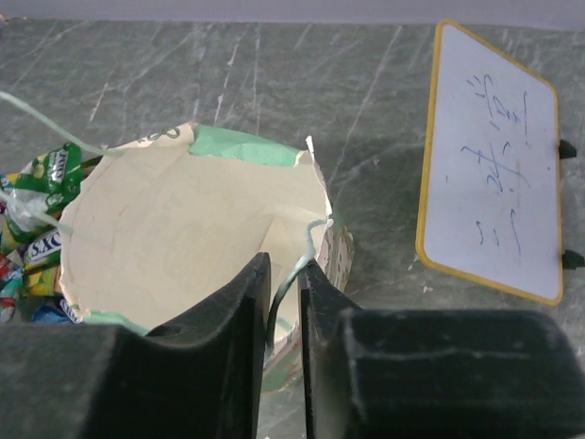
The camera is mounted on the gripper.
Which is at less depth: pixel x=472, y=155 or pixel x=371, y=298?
Pixel x=472, y=155.
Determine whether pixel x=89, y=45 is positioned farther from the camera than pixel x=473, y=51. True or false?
True.
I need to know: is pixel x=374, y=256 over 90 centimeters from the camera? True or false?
False.
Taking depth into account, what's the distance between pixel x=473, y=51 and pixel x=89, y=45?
66.3 centimeters.
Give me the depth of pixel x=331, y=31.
61.6 centimeters.
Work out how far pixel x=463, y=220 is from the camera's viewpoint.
37.4 centimeters.
